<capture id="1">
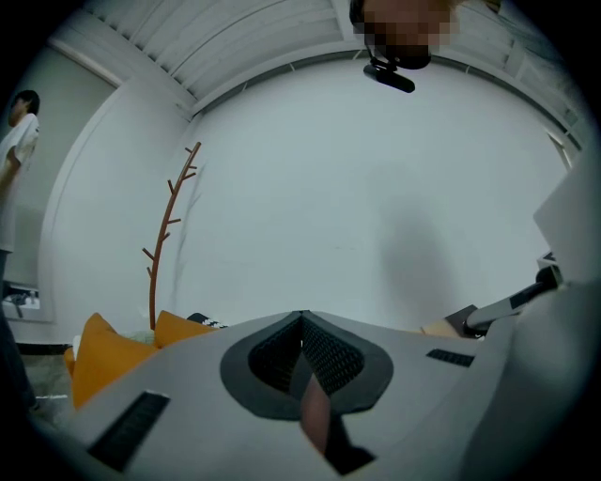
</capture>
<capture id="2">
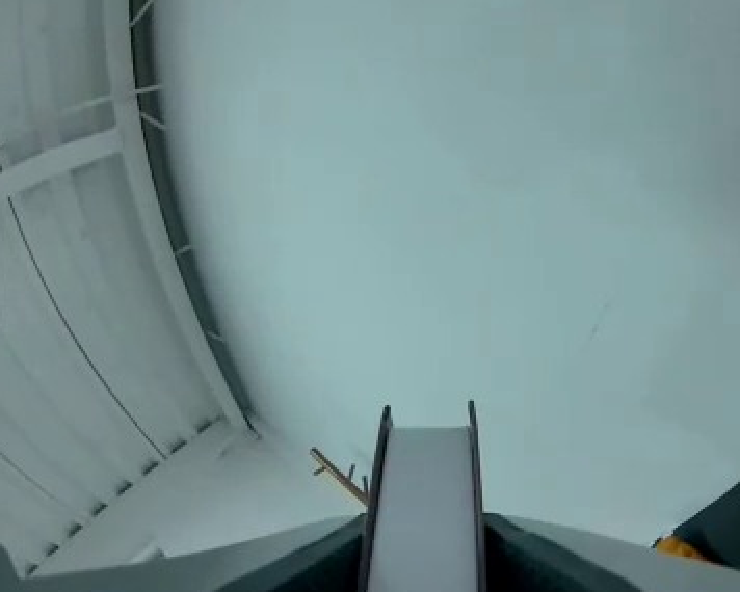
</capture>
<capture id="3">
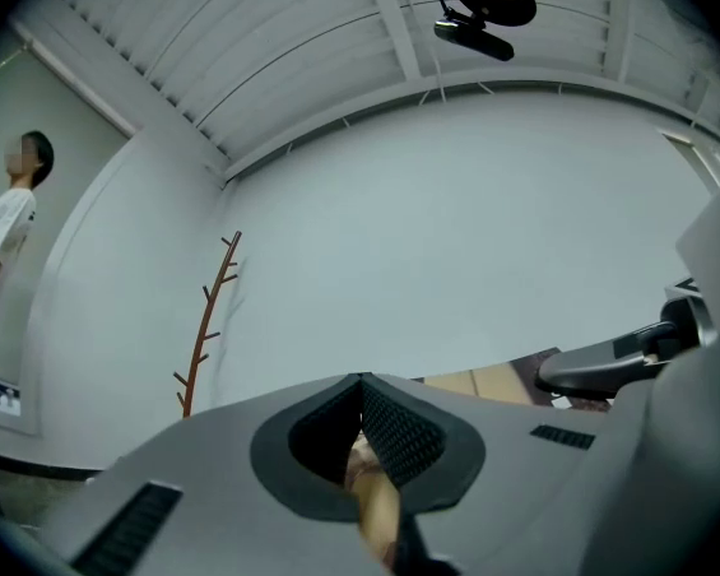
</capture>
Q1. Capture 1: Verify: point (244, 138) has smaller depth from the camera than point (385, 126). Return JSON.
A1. {"answer": false}

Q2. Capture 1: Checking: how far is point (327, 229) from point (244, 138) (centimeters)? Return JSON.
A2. {"answer_cm": 87.0}

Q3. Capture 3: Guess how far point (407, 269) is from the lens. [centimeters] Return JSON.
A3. {"answer_cm": 68.0}

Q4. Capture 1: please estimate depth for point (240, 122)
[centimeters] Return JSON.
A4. {"answer_cm": 88.7}

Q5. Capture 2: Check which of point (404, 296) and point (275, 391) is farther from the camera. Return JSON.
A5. {"answer": "point (275, 391)"}

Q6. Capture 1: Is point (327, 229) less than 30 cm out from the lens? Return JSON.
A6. {"answer": false}

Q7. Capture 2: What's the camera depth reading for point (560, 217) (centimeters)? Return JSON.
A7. {"answer_cm": 40.3}

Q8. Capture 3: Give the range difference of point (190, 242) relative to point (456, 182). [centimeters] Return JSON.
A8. {"answer_cm": 62.5}

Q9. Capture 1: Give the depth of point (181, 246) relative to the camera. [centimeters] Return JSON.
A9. {"answer_cm": 81.5}

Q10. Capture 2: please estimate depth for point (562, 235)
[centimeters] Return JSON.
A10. {"answer_cm": 40.9}

